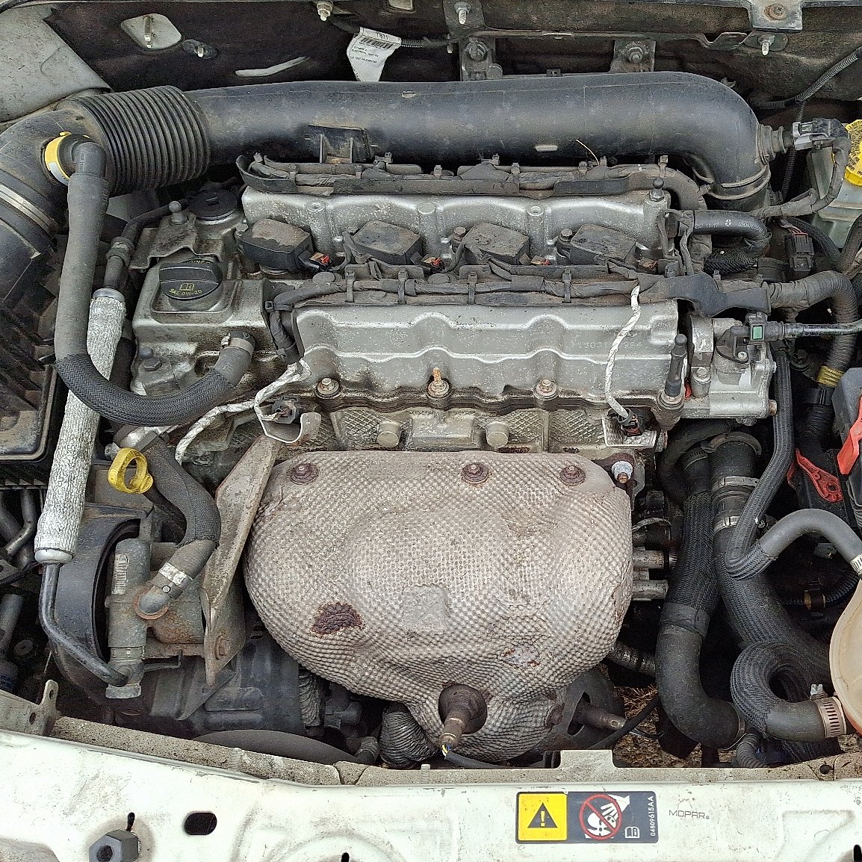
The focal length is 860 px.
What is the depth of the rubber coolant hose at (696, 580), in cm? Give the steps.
Edges: (692, 448), (725, 747)
Actual size ≈ 28.4 cm
Apparent size = √((725 - 692)² + (747 - 448)²) = 301 px
Depth = focal length × actual size / apparent size = 860 × 28.4 / 301 = 81.1 cm
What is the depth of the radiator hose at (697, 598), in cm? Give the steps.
Edges: (691, 449), (725, 747)
Actual size ≈ 28.4 cm
Apparent size = √((725 - 691)² + (747 - 449)²) = 300 px
Depth = focal length × actual size / apparent size = 860 × 28.4 / 300 = 81.4 cm
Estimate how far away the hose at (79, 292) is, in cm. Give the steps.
Edges: (73, 146), (248, 369)
Actual size ≈ 25.5 cm
Apparent size = √((248 - 73)² + (369 - 146)²) = 283 px
Depth = focal length × actual size / apparent size = 860 × 25.5 / 283 = 77.5 cm
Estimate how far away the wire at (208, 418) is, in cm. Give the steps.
Edges: (176, 447), (310, 370)
Actual size ≈ 13.9 cm
Apparent size = √((310 - 176)² + (447 - 370)²) = 155 px
Depth = focal length × actual size / apparent size = 860 × 13.9 / 155 = 77.1 cm
